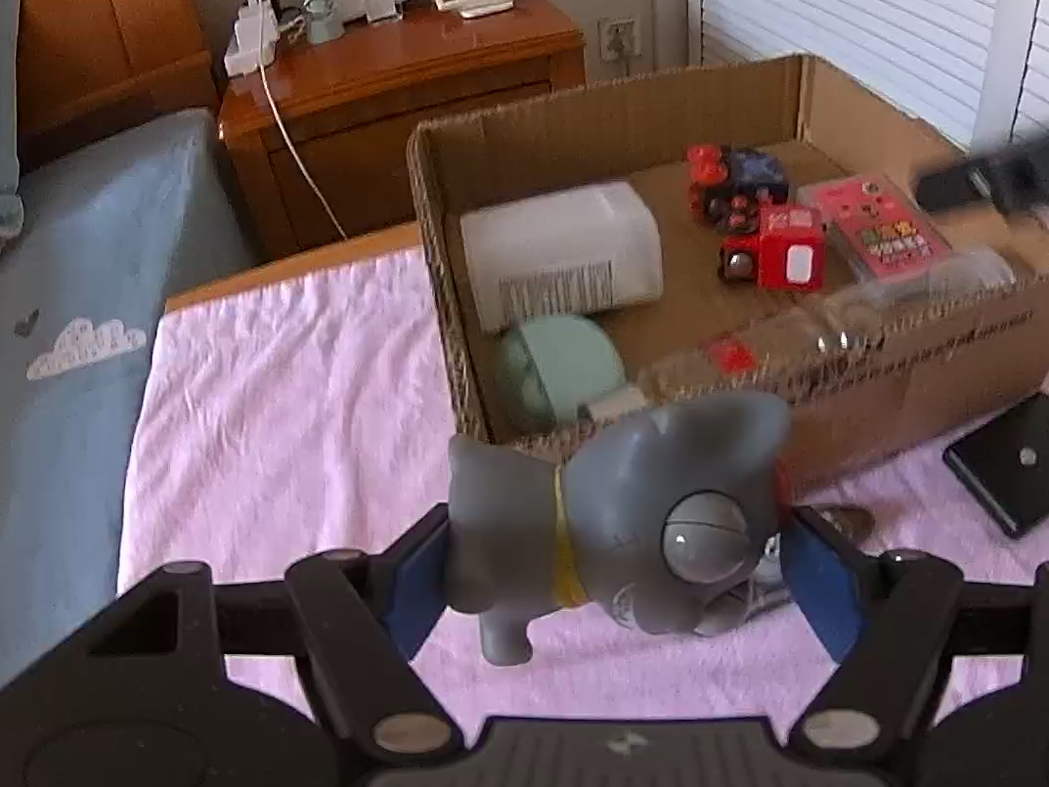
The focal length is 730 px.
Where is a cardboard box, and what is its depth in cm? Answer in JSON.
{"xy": [946, 362], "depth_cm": 25.1}
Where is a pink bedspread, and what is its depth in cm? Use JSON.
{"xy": [279, 441], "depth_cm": 30.8}
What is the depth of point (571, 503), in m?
0.129
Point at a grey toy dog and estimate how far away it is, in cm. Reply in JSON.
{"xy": [664, 511], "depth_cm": 12.0}
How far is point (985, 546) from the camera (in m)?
0.252
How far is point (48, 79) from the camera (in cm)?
73.3
